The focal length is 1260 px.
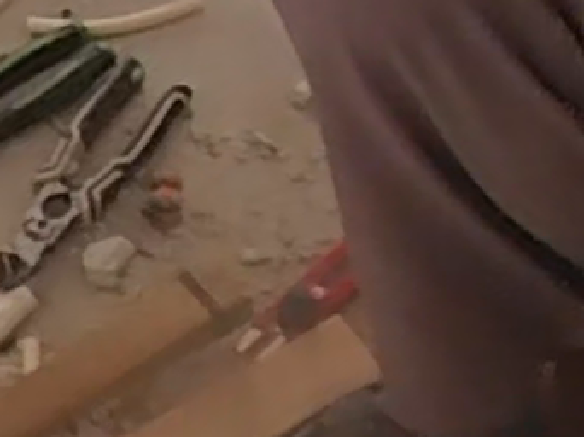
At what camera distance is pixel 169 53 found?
0.836 meters

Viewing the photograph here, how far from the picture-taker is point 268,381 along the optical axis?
2.323 ft

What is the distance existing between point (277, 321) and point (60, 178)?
0.159 metres

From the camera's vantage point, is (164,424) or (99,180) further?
(99,180)

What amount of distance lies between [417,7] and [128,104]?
0.525 m

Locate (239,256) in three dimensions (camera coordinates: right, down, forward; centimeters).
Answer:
(-3.2, 2.3, 76.1)

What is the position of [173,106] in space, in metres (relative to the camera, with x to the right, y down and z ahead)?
(-0.077, -0.072, 0.816)

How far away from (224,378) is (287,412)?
0.040 meters

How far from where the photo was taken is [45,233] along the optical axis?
74.3cm

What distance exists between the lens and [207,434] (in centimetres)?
68.5

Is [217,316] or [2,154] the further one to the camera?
[2,154]

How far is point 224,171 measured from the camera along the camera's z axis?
2.625ft

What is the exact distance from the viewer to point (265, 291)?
0.751 m

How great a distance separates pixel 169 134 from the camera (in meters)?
0.808

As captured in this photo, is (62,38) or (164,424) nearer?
(164,424)

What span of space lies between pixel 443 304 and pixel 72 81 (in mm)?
406

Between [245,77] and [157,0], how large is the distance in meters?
0.106

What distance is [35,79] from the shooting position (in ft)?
2.653

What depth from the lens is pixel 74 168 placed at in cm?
77.4

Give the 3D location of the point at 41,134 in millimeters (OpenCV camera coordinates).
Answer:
(-159, -54, 797)

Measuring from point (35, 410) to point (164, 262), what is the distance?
0.134 meters
